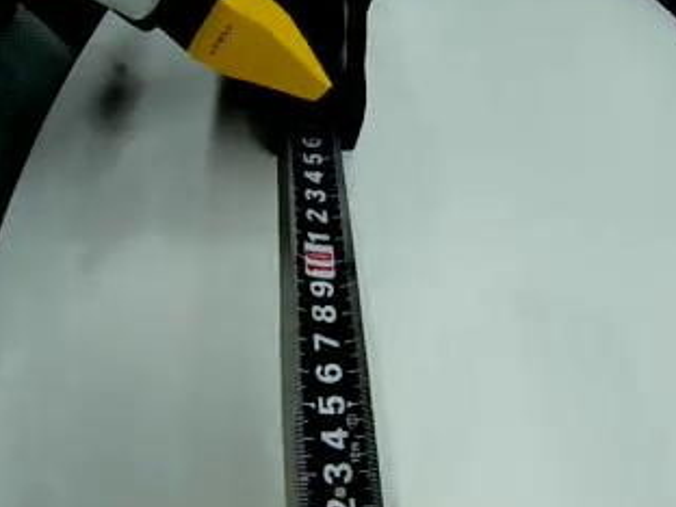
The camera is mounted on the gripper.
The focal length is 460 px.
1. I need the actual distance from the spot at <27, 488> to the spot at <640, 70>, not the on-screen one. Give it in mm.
approximately 374mm
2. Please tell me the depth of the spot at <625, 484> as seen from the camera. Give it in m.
approximately 0.115m
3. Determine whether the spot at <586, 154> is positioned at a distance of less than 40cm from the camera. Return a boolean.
true
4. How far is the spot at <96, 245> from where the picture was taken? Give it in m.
approximately 0.167m
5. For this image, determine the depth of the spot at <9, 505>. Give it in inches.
approximately 4.5in
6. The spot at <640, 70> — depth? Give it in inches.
approximately 8.9in
